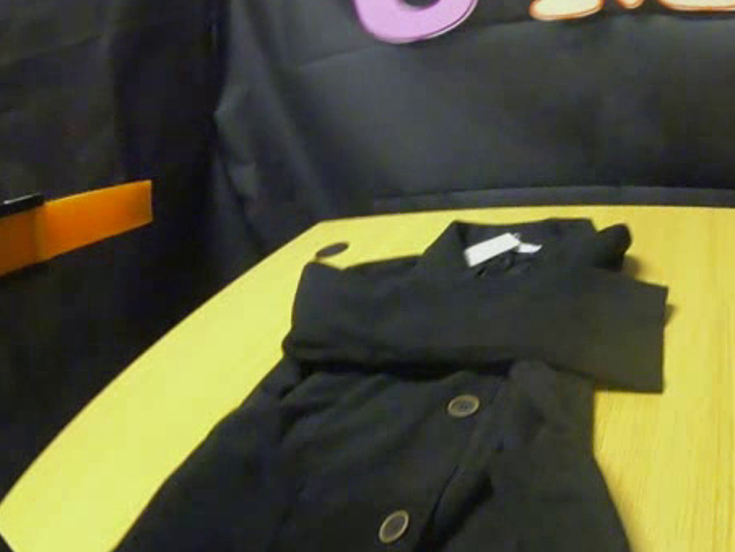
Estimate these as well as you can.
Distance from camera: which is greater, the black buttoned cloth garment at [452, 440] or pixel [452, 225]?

Pixel [452, 225] is further.

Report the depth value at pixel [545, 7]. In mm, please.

The camera is 778 mm from pixel [545, 7].

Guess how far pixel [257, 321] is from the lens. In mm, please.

I'd say 606 mm.

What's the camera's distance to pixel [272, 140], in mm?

I'd say 1053 mm.

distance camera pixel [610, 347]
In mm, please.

I'd estimate 338 mm.

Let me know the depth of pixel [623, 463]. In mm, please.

It's about 256 mm away.

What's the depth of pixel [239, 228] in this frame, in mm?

That's 1151 mm.

